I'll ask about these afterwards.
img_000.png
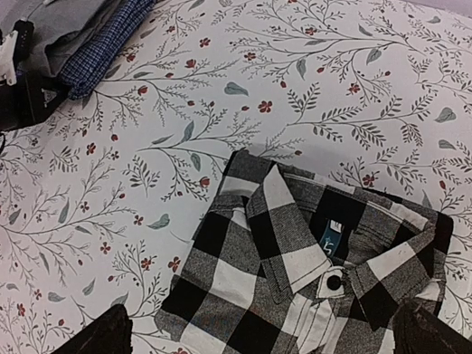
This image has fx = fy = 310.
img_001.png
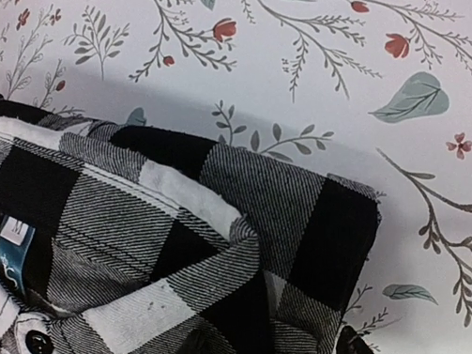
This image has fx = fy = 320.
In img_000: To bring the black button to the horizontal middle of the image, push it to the left.
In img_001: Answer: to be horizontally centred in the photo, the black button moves right.
